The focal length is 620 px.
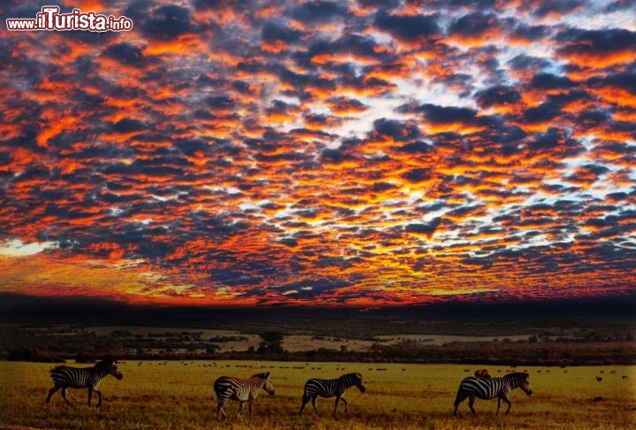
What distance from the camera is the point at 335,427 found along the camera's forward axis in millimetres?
28172

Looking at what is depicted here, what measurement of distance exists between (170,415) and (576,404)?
26943 millimetres

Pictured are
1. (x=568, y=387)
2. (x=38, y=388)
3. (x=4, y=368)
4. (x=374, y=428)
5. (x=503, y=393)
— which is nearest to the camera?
(x=374, y=428)

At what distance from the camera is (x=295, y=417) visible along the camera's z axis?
3219cm

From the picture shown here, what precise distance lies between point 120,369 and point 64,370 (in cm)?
4041

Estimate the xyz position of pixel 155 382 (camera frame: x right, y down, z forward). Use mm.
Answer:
(-14073, 14454, 53438)

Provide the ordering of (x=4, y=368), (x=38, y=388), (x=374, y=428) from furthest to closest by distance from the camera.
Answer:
(x=4, y=368), (x=38, y=388), (x=374, y=428)

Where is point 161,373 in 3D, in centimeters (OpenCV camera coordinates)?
(-1675, 1694, 6612)

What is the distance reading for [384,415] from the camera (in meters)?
33.9

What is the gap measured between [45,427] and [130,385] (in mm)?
24367

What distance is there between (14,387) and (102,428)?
21224 millimetres

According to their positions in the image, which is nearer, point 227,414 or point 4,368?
point 227,414

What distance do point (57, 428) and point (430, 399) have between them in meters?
26.2

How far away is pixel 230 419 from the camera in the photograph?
30.2 metres

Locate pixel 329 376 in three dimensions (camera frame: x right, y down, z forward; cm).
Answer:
(122, 1781, 6838)

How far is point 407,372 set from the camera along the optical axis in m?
77.2

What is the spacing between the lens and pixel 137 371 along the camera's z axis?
71.7m

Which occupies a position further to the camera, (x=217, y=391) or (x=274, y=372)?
(x=274, y=372)

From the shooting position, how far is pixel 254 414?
33.1m

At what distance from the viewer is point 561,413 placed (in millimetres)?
36438

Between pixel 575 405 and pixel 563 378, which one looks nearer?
pixel 575 405

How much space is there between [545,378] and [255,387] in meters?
47.1

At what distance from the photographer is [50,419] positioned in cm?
2872
